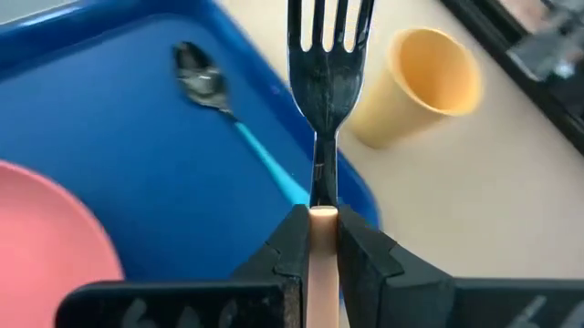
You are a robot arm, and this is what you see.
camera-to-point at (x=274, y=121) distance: 30.7 centimetres
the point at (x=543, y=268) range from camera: 33.6 centimetres
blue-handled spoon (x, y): (x=207, y=87)
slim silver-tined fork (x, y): (x=325, y=67)
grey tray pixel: not found
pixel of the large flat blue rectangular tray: (x=128, y=156)
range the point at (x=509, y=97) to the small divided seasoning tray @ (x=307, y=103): small divided seasoning tray not found
